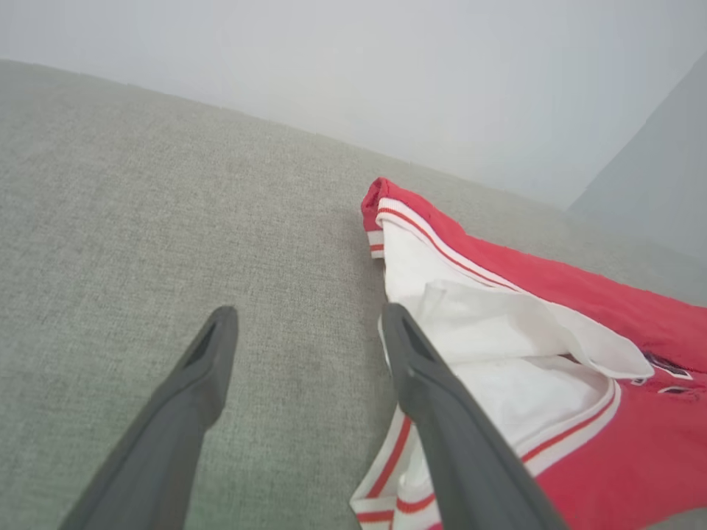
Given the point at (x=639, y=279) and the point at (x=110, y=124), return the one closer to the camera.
the point at (x=110, y=124)

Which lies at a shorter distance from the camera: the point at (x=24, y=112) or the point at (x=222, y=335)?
the point at (x=222, y=335)

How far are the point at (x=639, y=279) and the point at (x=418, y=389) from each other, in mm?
367 mm

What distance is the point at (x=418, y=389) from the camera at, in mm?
77 mm

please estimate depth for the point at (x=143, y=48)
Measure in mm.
465 mm

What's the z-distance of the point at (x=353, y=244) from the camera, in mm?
242 mm

